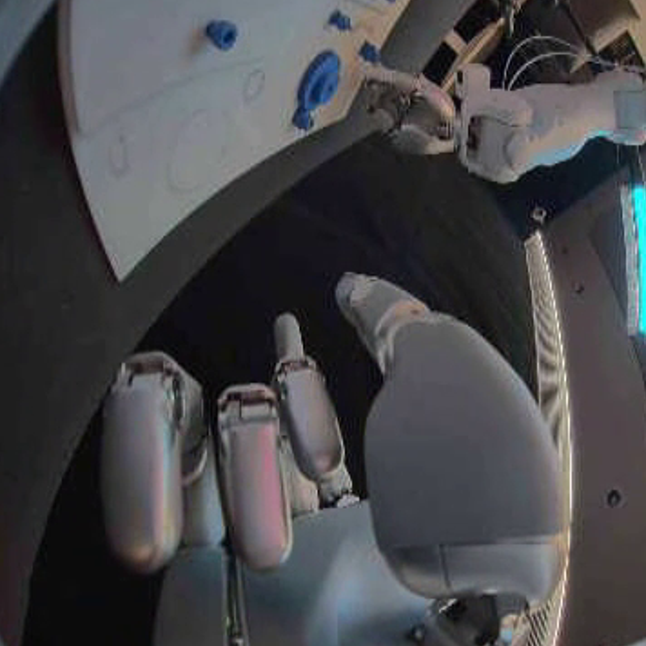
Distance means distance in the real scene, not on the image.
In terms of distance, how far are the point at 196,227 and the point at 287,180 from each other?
0.198 metres

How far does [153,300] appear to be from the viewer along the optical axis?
0.234m

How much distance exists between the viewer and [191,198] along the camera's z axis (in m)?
0.197

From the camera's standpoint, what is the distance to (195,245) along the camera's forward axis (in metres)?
0.264

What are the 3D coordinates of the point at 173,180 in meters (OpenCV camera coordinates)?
(-0.116, -0.089, 0.162)

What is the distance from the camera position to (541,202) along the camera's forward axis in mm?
2244

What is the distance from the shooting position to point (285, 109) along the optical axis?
234mm

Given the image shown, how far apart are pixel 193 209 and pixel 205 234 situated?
6.7 centimetres

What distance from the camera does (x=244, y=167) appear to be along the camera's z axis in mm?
243

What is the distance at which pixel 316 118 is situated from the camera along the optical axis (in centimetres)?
30.5

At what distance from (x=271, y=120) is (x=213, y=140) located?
78mm

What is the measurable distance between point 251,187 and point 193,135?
0.157 m

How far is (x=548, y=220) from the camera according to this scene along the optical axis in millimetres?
2273

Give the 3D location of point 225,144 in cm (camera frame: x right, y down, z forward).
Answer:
(-8.8, -12.7, 19.3)

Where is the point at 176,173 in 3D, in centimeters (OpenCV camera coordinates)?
(-11.3, -9.3, 16.1)

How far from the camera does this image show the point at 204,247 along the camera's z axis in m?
0.284
